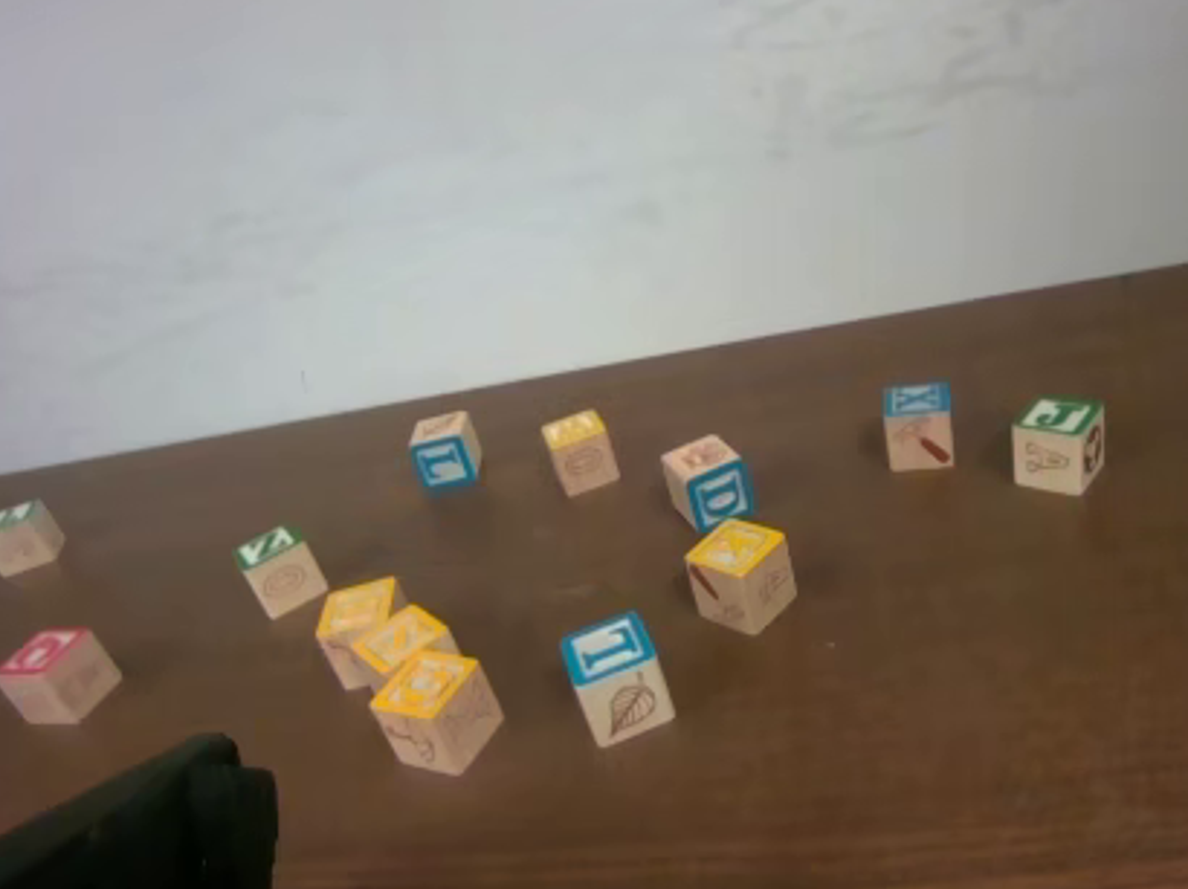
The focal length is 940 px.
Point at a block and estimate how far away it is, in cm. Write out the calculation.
Position in the image: (612, 664)
Opposite edges: (596, 624), (639, 734)
Span in pixels = √((639 - 596)² + (734 - 624)²) = 118 px
Actual span ≈ 4.2 cm
Depth = focal length × actual span / span in pixels = 940 × 4.2 / 118 = 33.5 cm
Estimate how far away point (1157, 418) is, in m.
0.448
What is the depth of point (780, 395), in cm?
55.0
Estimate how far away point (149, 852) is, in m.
0.073
